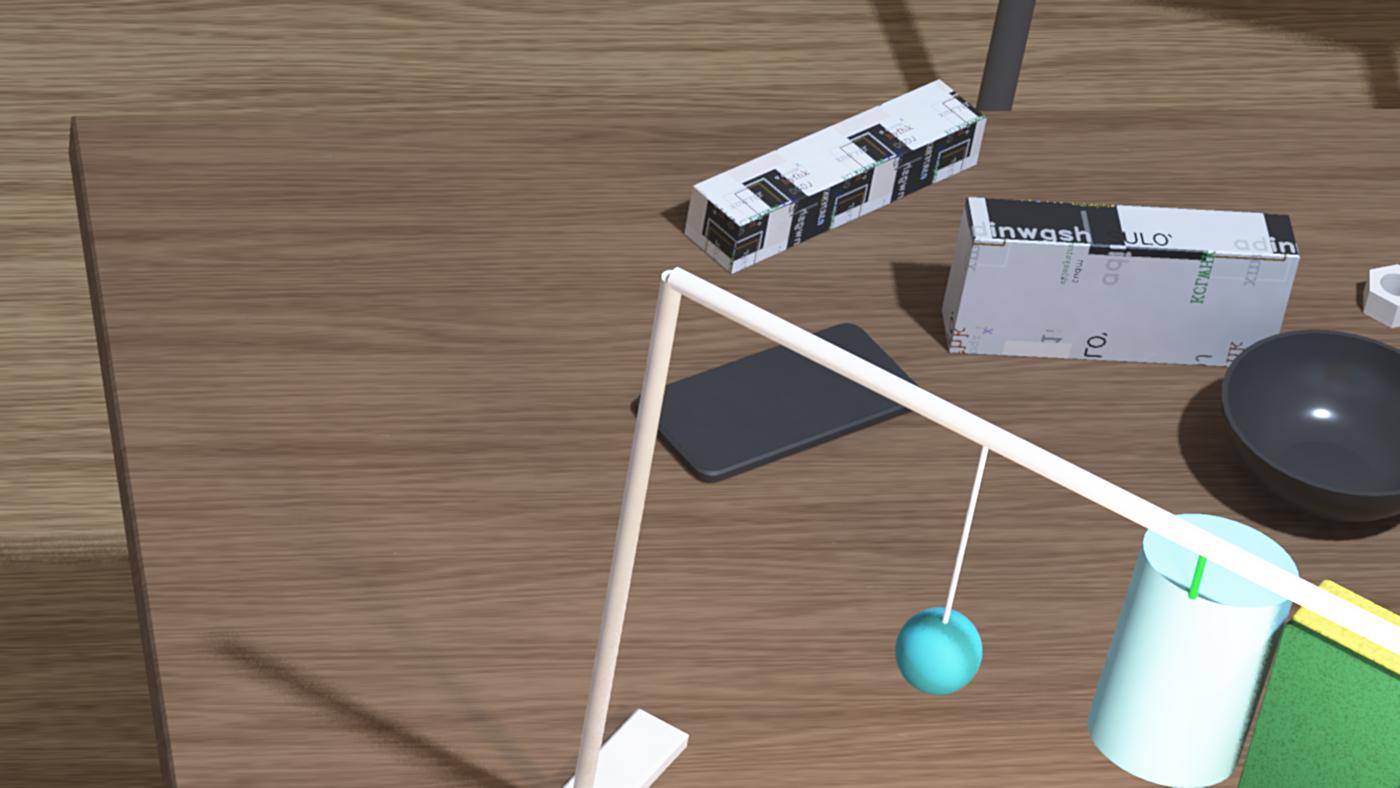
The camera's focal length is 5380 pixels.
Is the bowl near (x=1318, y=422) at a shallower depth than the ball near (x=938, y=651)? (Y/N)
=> N.
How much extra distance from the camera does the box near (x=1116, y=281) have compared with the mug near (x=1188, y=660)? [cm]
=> 57 centimeters.
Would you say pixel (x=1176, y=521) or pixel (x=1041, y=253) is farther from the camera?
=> Pixel (x=1041, y=253).
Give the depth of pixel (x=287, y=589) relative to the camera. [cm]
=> 275 centimeters.
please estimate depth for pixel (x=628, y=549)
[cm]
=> 253 centimeters.
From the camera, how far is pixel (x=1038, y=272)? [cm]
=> 293 centimeters.
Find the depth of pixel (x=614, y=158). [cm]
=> 306 centimeters.
